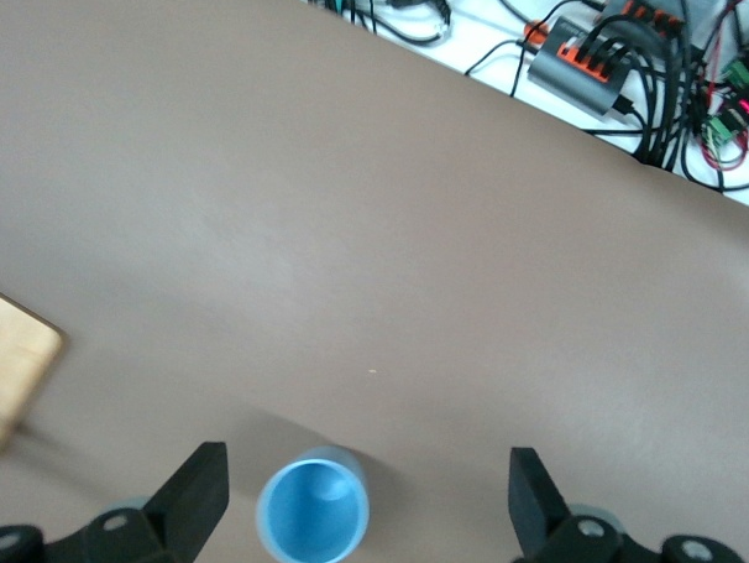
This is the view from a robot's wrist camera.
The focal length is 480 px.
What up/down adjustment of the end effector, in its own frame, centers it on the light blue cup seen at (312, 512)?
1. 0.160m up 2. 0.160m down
2. 0.160m down
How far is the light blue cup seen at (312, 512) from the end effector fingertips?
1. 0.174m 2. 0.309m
2. 0.309m
